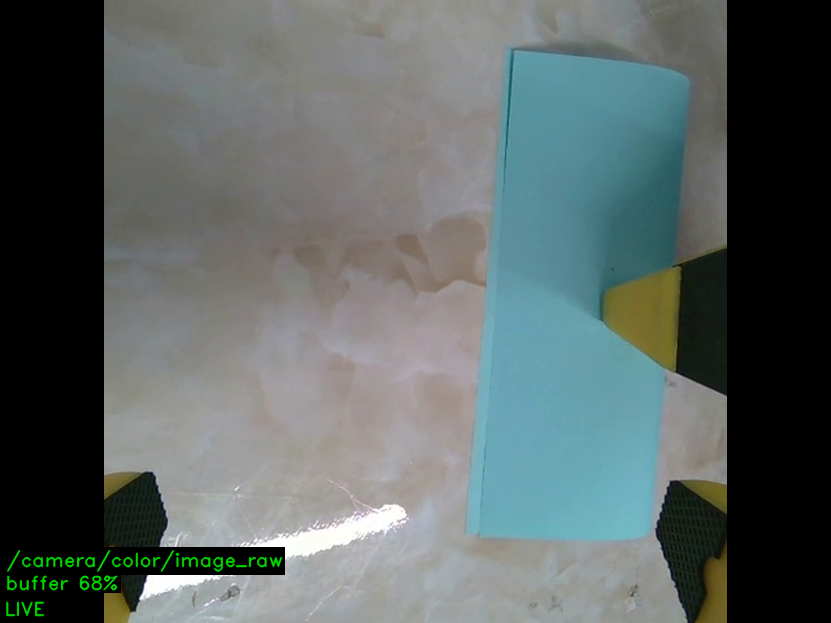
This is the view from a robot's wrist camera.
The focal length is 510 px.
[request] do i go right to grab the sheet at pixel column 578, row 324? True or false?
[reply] true
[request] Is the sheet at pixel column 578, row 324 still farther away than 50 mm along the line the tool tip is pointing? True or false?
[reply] true
